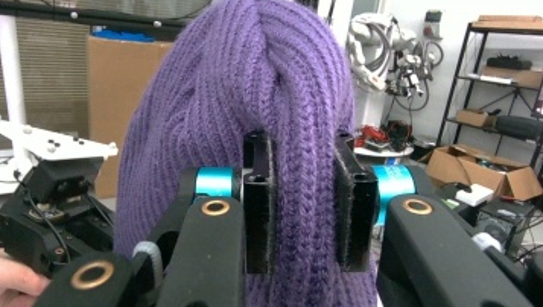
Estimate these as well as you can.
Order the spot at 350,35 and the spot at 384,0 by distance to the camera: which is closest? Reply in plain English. Of the two, the spot at 350,35 and the spot at 384,0, the one nearest the camera is the spot at 350,35.
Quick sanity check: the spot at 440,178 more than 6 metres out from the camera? no
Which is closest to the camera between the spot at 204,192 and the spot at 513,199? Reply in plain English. The spot at 204,192 and the spot at 513,199 differ in depth, and the closer of them is the spot at 204,192.
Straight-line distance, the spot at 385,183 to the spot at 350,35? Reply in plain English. The vector from the spot at 385,183 to the spot at 350,35 has a length of 2.85 metres.
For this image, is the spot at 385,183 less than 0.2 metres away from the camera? yes
